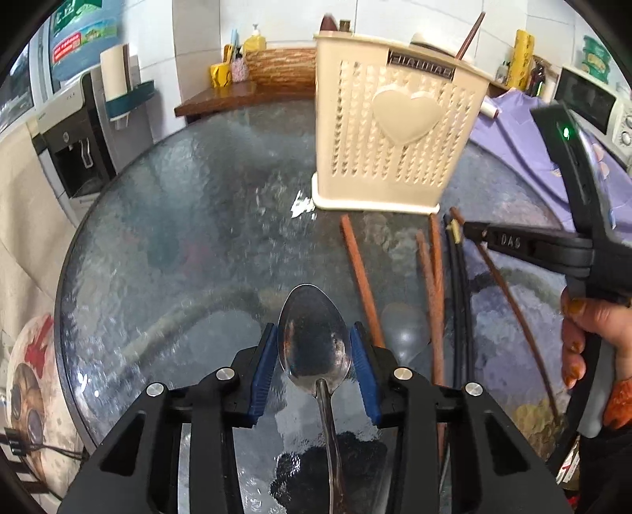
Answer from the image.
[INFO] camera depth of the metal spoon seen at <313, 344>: 11 cm
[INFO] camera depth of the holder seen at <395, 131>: 16 cm
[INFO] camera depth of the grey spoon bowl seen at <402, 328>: 15 cm
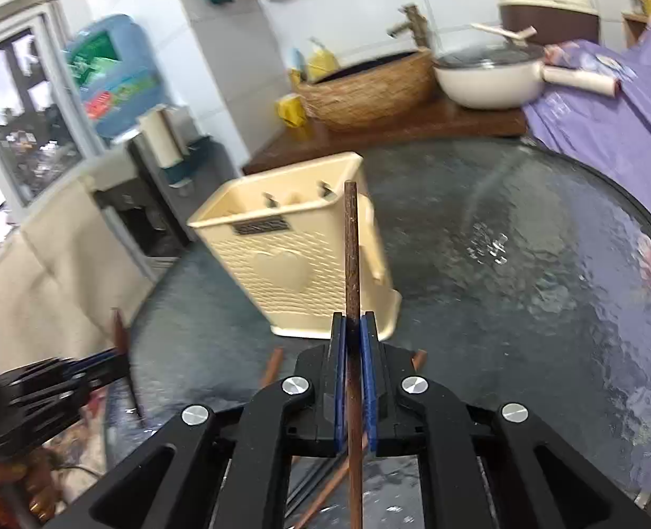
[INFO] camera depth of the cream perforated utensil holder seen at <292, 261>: 24 cm
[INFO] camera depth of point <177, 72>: 83 cm
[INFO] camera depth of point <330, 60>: 99 cm
